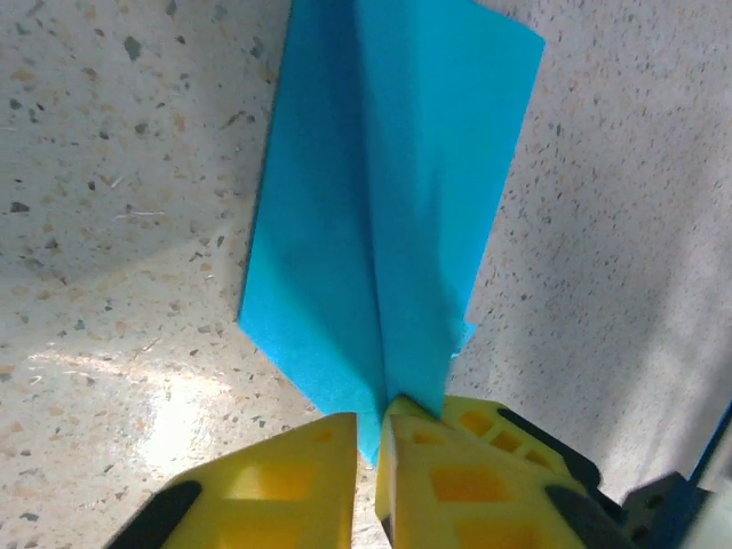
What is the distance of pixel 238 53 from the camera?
10.3 centimetres

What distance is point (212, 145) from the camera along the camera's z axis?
0.107 m

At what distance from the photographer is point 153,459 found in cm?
12.5

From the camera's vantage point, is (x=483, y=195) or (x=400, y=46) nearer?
(x=400, y=46)

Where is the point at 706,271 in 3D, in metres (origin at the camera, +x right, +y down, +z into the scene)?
(0.266, -0.002, 0.344)

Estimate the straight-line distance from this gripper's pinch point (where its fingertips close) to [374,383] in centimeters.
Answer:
6.7

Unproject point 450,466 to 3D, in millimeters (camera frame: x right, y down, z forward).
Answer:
(13, 31, 70)

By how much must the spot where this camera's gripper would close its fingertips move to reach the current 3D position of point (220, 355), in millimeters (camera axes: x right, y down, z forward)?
(-43, -11, 33)

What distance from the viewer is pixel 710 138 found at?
26.9cm

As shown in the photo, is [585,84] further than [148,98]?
Yes

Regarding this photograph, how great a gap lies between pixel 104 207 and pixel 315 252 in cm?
5.5

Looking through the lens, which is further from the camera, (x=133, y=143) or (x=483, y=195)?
(x=483, y=195)

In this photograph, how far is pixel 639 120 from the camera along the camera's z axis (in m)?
0.215

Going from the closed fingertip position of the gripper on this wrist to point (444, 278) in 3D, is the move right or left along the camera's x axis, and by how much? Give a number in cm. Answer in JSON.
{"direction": "right", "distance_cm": 2.7}

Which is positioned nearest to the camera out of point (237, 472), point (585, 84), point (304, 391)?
point (237, 472)

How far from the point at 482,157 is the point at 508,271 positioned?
0.188ft

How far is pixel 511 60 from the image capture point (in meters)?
0.151

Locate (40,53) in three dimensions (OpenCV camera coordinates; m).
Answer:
(-0.062, -0.042, 0.084)

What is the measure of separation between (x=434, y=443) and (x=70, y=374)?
0.286 ft

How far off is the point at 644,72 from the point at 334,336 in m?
0.189

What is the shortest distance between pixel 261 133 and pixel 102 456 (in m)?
0.094

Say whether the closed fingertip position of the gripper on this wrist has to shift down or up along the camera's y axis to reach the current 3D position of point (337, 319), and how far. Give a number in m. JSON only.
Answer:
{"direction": "up", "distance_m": 0.020}

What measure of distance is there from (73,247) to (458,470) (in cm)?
9.1

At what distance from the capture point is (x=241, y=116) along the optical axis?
10.9 centimetres

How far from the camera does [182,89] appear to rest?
9.9cm

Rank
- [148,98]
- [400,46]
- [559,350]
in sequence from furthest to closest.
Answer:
[559,350], [400,46], [148,98]

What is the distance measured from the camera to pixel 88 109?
91mm
